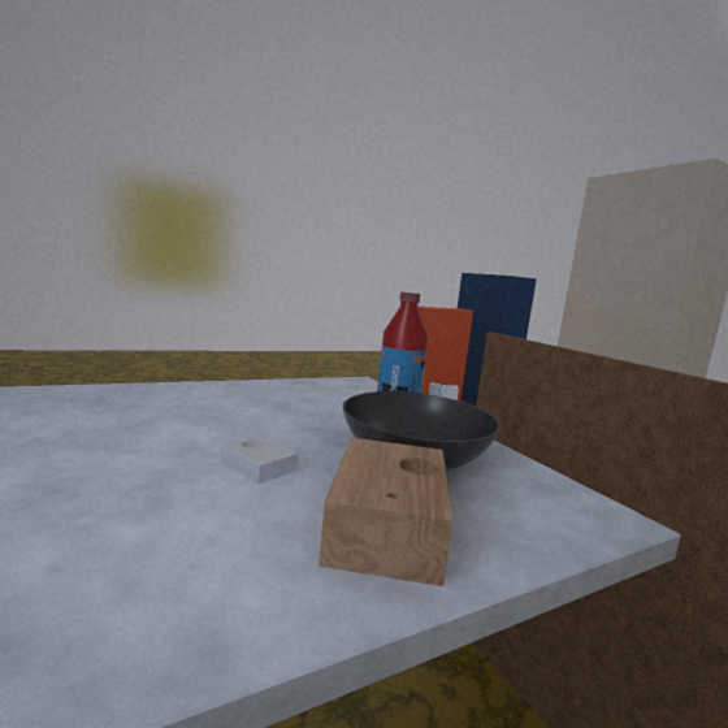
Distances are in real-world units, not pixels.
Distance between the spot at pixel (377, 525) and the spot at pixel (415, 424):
31.1 cm
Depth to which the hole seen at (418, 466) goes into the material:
1.1 cm
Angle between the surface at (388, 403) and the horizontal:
65 deg
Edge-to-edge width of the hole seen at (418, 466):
3.7 cm
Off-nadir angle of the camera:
79 deg
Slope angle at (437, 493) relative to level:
0 deg
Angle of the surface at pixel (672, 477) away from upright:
0 deg
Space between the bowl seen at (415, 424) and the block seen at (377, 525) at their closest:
0.6 cm
